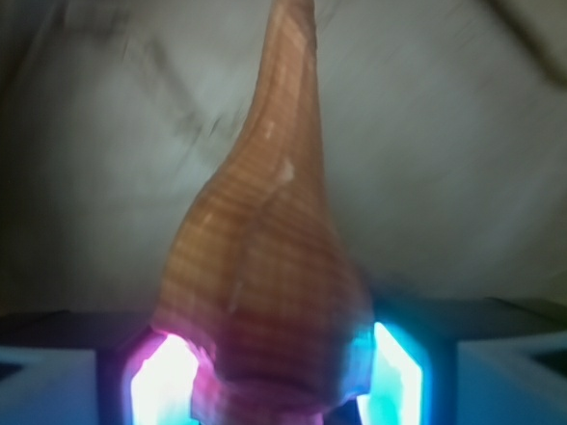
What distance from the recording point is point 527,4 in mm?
106

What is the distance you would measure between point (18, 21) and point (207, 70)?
2.73 inches

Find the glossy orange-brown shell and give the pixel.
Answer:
[257,262]

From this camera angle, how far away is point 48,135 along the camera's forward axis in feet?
0.338

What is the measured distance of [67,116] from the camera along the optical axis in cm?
10.3

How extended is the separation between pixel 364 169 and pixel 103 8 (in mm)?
109

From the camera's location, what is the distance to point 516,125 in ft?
0.360

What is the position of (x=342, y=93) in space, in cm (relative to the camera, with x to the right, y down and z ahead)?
(2.1, -4.2, 11.4)

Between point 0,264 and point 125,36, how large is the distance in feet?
0.313

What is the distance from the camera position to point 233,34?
0.108 meters

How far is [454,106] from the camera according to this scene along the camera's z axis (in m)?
0.112

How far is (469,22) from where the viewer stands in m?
0.111

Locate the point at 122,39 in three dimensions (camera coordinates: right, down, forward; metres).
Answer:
(-0.056, -0.061, 0.106)

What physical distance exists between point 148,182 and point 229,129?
0.034 metres

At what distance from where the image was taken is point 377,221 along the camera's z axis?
114 mm
